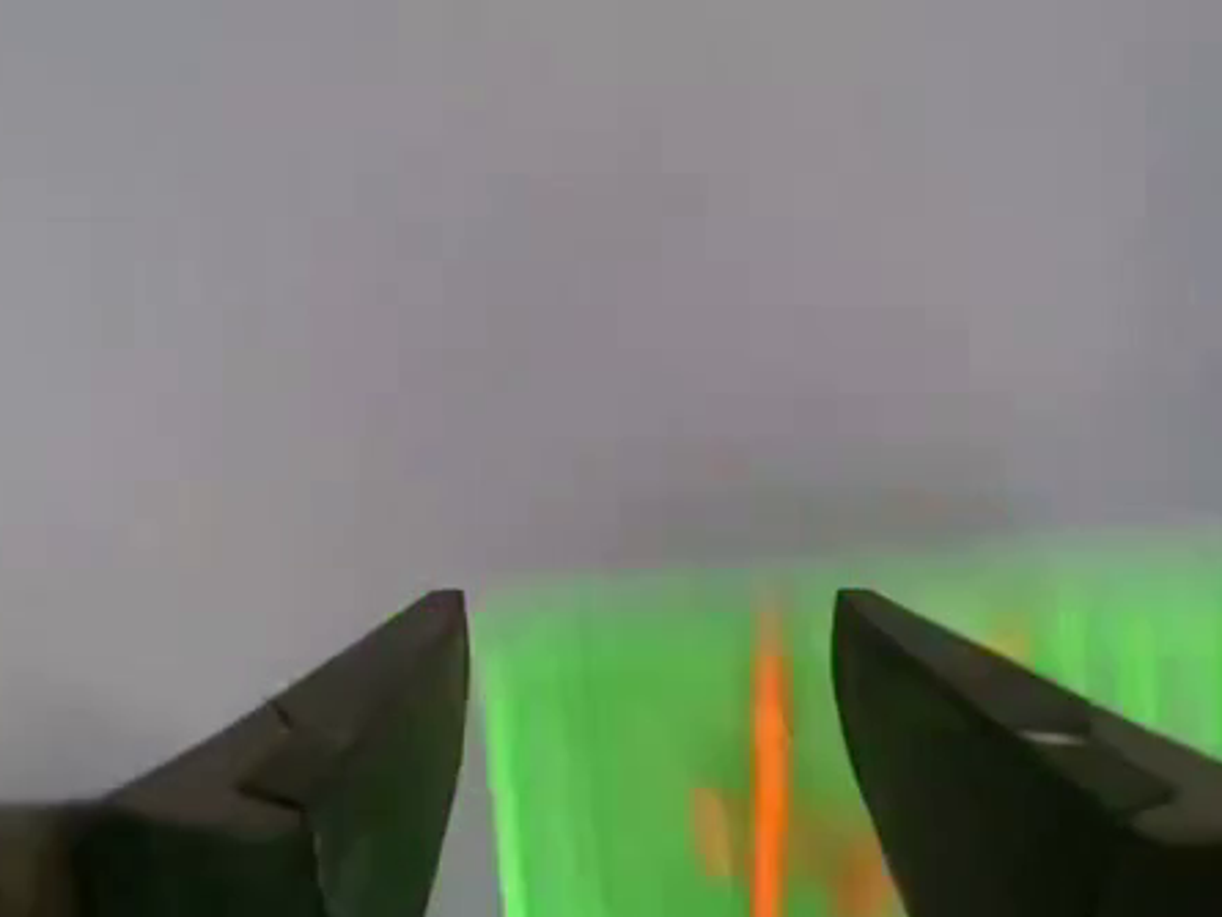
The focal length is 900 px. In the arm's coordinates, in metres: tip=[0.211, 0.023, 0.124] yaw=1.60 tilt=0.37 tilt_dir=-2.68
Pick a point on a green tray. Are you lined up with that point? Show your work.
Green tray: pixel (613, 657)
Going straight down, the gripper lands at: (689, 548)
Gap right in the image ≈ -0.020 m
Gap up in the image ≈ -0.027 m
Image right, in the arm's axes = (cos(yaw), sin(yaw)) = (cos(1.60), sin(1.60)) = (-0.029, 1.000)
Image up, in the arm's axes = (-sin(yaw), cos(yaw)) = (-1.000, -0.029)
Move = gap right * image right + gap up * image up = -0.020 * (-0.029, 1.000) + (-0.027) * (-1.000, -0.029) = (0.028, -0.019) m
Target = tip + move = (0.211, 0.023) + (0.028, -0.019) = (0.239, 0.004) m
Distance to move = sqrt(0.028^2 + (-0.019)^2) = 0.034 m
Lined up (within 0.02 m)? 0.034 >= 0.02, so no
